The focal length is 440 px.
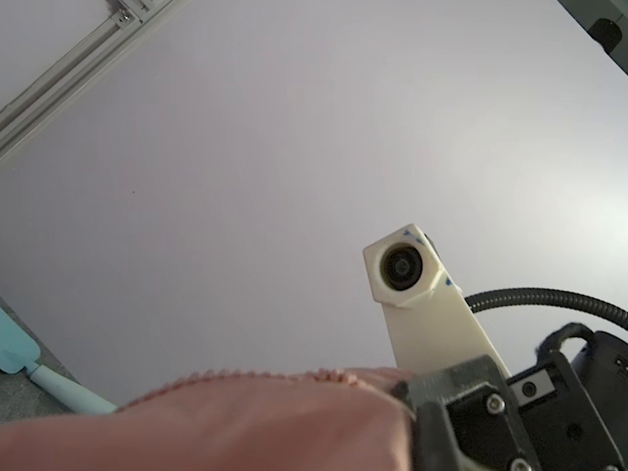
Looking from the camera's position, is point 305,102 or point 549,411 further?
point 305,102

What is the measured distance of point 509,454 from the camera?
123 mm

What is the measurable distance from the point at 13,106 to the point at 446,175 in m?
0.658

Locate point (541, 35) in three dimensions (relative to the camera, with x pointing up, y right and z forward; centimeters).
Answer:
(33.1, 40.3, 69.9)

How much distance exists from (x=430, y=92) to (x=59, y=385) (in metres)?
0.631

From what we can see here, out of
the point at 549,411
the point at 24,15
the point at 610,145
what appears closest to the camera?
the point at 549,411

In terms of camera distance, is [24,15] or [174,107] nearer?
[24,15]

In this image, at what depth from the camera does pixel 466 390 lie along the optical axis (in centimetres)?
12.9

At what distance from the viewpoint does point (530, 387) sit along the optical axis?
147mm

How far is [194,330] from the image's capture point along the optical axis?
2.406ft

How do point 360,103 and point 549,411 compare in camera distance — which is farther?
point 360,103

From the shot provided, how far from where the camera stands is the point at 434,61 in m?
0.712

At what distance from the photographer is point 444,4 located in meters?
0.710

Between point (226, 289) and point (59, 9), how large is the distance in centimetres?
43.0

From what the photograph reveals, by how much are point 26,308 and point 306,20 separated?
0.579 m

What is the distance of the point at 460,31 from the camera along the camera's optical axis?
2.325 ft

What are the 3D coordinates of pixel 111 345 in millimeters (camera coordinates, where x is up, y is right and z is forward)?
(-143, -282, 739)

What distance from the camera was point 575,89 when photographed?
0.695m

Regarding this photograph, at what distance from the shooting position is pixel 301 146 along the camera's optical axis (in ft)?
2.387

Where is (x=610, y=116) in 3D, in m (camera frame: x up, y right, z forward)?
(0.195, 0.526, 0.690)

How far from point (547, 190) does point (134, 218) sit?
0.666 metres

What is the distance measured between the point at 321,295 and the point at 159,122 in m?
0.359

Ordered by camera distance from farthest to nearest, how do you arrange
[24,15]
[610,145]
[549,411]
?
[610,145] > [24,15] > [549,411]
